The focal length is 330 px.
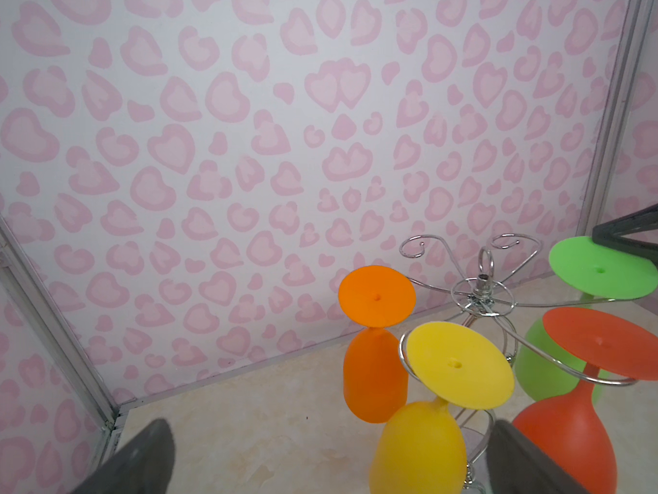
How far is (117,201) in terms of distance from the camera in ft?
1.830

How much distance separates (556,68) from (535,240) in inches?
13.17

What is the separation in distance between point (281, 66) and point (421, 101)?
270 mm

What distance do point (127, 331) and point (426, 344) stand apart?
2.078 feet

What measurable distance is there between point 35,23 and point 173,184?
0.260 metres

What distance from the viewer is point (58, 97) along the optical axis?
0.485 m

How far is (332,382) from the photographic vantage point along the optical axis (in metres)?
0.656

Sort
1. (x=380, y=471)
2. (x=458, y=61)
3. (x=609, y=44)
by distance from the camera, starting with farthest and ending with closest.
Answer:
1. (x=609, y=44)
2. (x=458, y=61)
3. (x=380, y=471)

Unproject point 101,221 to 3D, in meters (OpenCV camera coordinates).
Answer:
(-0.397, -0.040, 0.563)

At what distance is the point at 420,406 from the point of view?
28.0cm

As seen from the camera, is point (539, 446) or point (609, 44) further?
point (609, 44)

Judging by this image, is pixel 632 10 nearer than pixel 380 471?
No

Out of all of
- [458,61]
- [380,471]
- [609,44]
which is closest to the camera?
[380,471]

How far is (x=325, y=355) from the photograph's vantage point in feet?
2.362

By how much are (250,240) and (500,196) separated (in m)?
0.568

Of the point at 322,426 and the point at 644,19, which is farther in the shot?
the point at 644,19

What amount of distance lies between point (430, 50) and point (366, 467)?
677 millimetres

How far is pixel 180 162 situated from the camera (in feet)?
1.846

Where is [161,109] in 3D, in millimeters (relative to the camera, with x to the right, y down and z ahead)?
(-272, -208, 528)

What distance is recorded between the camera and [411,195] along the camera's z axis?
69.7 centimetres

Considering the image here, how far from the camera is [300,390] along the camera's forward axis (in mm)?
652

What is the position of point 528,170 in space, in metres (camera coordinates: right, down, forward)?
(0.453, -0.161, 0.744)

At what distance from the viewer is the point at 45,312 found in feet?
1.876
